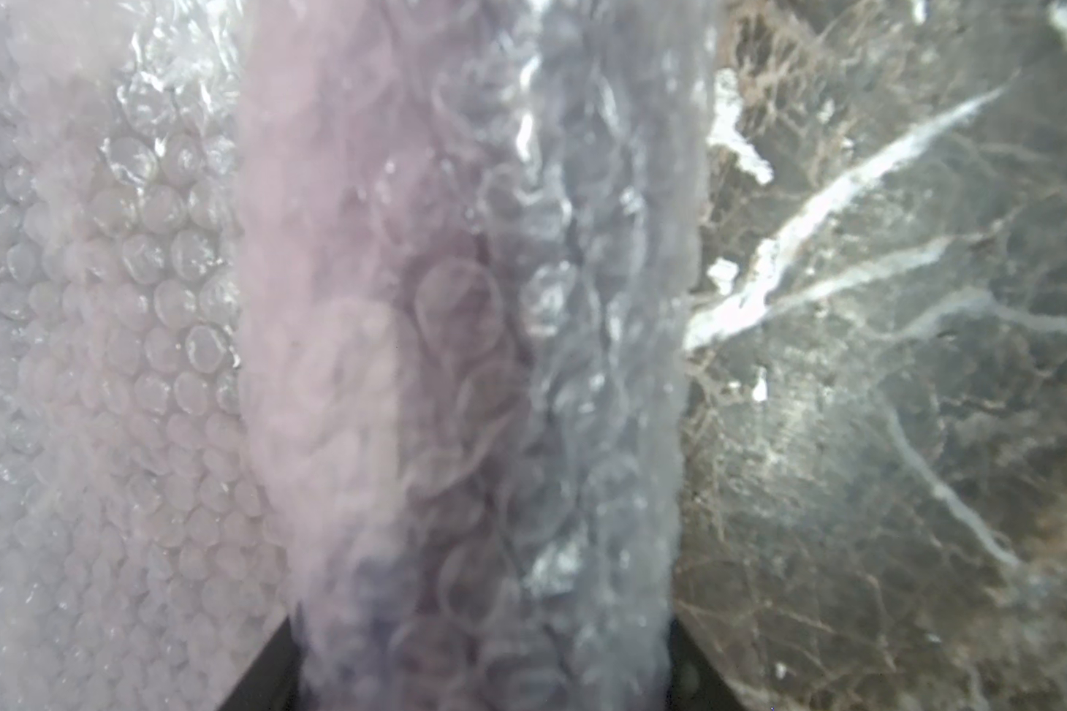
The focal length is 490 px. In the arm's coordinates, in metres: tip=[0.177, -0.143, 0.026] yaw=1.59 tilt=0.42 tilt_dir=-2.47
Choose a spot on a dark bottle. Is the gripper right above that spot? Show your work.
Dark bottle: pixel (395, 640)
Going straight down, the gripper lands at: (502, 541)
Offset right in the picture ~ -0.002 m
Offset up in the picture ~ 0.020 m, ignoring height (the point only appears below the landing spot because of the viewpoint)
Picture right, in the arm's axes = (cos(yaw), sin(yaw)) = (cos(1.59), sin(1.59)) = (-0.019, 1.000)
Picture up, in the arm's axes = (-sin(yaw), cos(yaw)) = (-1.000, -0.019)
Move = offset right * picture right + offset up * picture up = -0.002 * (-0.019, 1.000) + 0.020 * (-1.000, -0.019) = (-0.020, -0.002) m
Target = tip + move = (0.177, -0.143) + (-0.020, -0.002) = (0.157, -0.145) m
Distance to move = sqrt((-0.020)**2 + (-0.002)**2) = 0.02010 m
Lined up (within 0.02 m)? 0.02010 >= 0.02, so no
